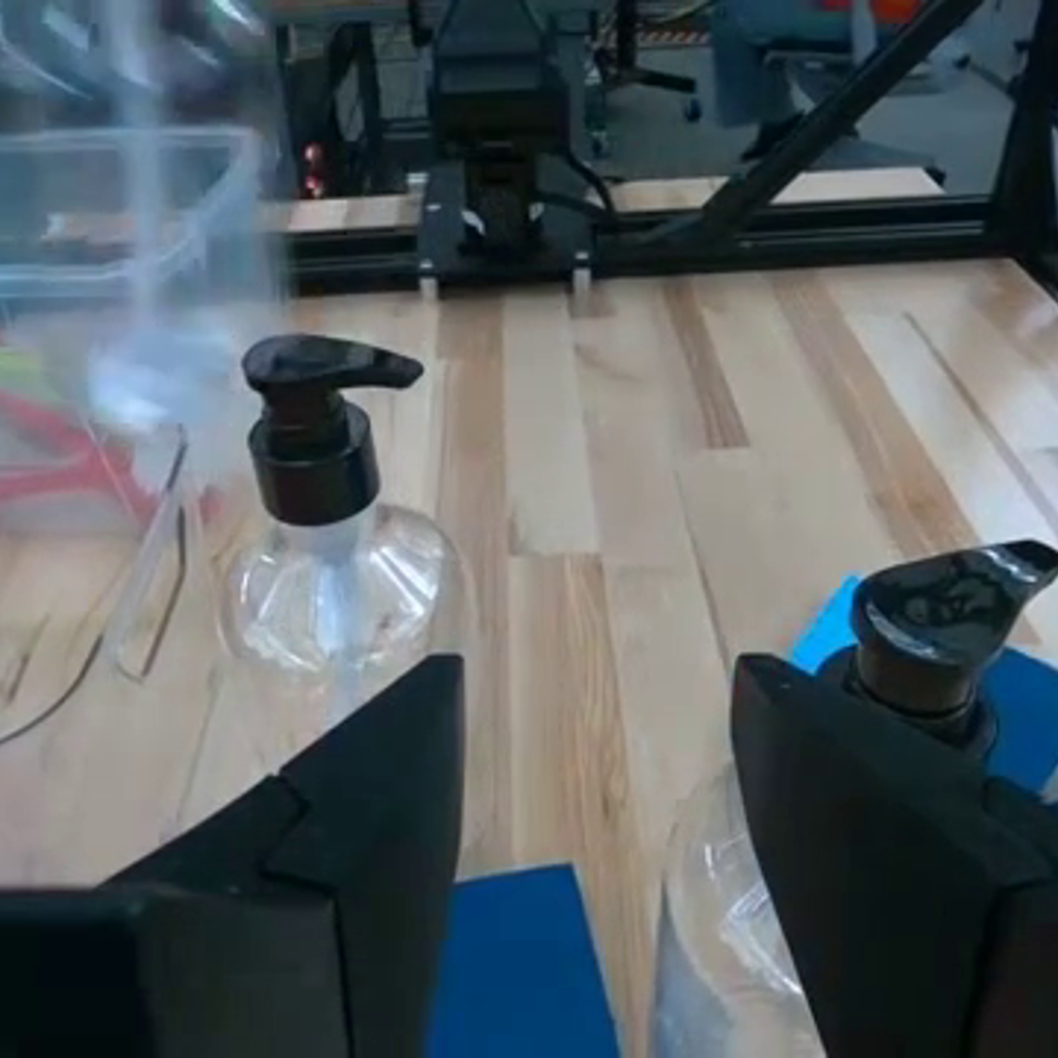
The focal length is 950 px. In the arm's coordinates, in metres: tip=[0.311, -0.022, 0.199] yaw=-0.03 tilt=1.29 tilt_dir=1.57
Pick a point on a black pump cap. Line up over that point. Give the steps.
Black pump cap: at (312, 439)
Spot straight below the gripper: below the picture
Offset right in the picture ~ -0.065 m
Offset up in the picture ~ 0.125 m
Picture right, in the arm's axes = (cos(yaw), sin(yaw)) = (cos(-0.03), sin(-0.03)) = (1.000, -0.030)
Picture up, in the arm's axes = (-sin(yaw), cos(yaw)) = (0.030, 1.000)
Move = offset right * picture right + offset up * picture up = -0.065 * (1.000, -0.030) + 0.125 * (0.030, 1.000) = (-0.061, 0.127) m
Target = tip + move = (0.311, -0.022) + (-0.061, 0.127) = (0.250, 0.105) m
Distance to move = sqrt((-0.061)**2 + 0.127**2) = 0.141 m
Lined up to begin with (within 0.02 m)? 0.141 >= 0.02, so no
